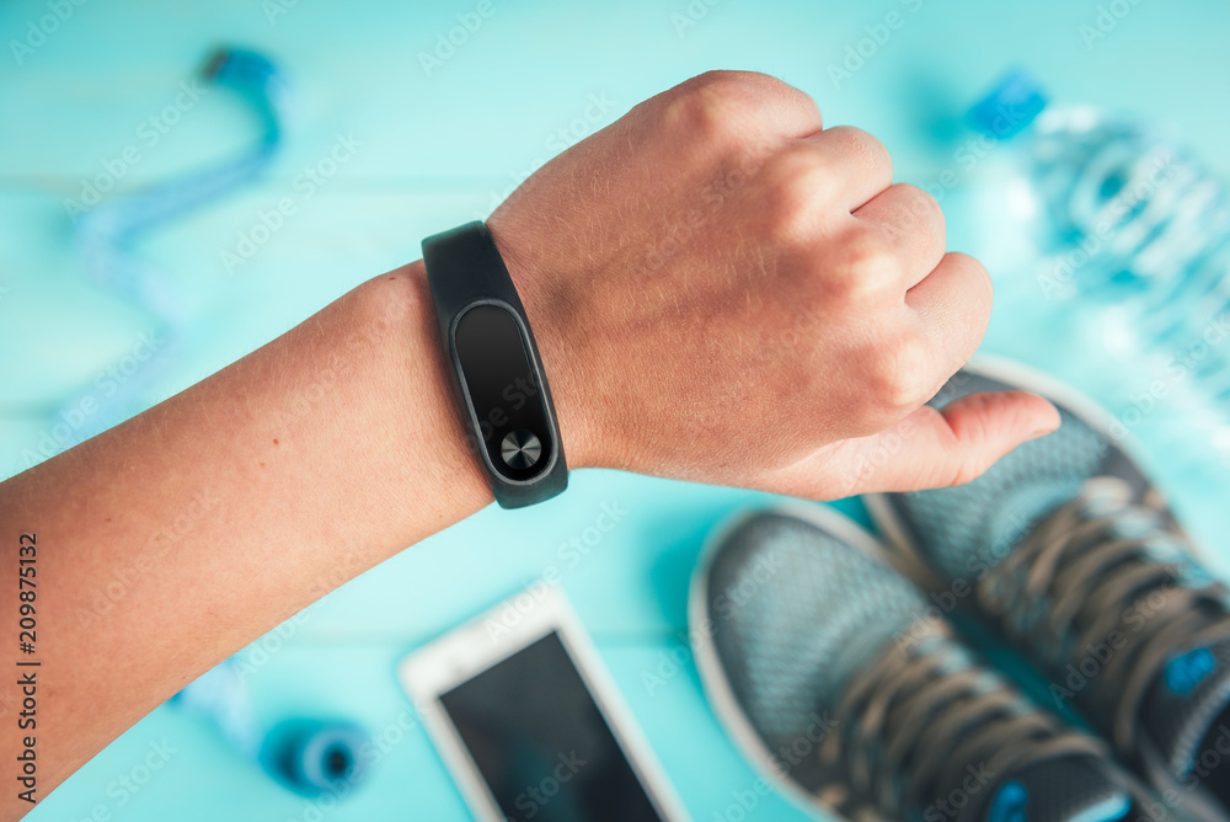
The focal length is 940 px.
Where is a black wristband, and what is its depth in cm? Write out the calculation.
Location: (495, 366)
Edge pixels: (453, 230), (536, 501)
Apparent size = sqrt((536 - 453)**2 + (501 - 230)**2) = 283 px
Real size ~ 5.8 cm
Distance = focal length * real size / apparent size = 940 * 5.8 / 283 = 19.3 cm
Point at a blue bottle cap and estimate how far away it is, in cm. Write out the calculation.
Location: (1009, 106)
Edge pixels: (979, 131), (1038, 81)
Apparent size = sqrt((1038 - 979)**2 + (131 - 81)**2) = 77 px
Real size ~ 2.8 cm
Distance = focal length * real size / apparent size = 940 * 2.8 / 77 = 34.2 cm
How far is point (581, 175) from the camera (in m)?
0.206
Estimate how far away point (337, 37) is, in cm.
34.5
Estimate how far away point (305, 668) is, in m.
0.323
